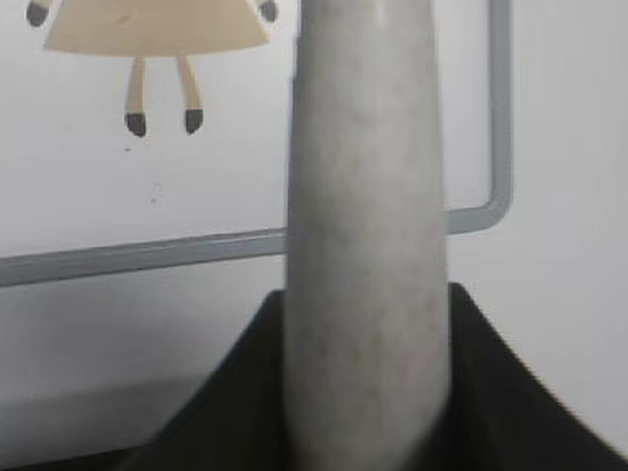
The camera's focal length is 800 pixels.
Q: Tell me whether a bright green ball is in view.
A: No, there isn't one.
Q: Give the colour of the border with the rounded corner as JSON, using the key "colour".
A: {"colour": "grey"}
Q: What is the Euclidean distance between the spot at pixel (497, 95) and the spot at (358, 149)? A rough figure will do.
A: Looks like 17 centimeters.
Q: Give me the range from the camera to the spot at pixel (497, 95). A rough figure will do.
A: About 25 centimeters from the camera.
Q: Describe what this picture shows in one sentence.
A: A blurry, pale grey elongated object stands upright close to the camera between dark gripper fingers, in front of a white panel with a grey border and part of a tan cartoon figure.
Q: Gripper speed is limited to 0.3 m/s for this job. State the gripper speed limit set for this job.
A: The gripper speed limit is 0.3 m/s.
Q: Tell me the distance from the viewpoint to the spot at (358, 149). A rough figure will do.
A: I'd say 9 centimeters.
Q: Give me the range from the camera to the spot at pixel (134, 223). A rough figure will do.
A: It's about 24 centimeters away.
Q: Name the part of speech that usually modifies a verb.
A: An adverb.
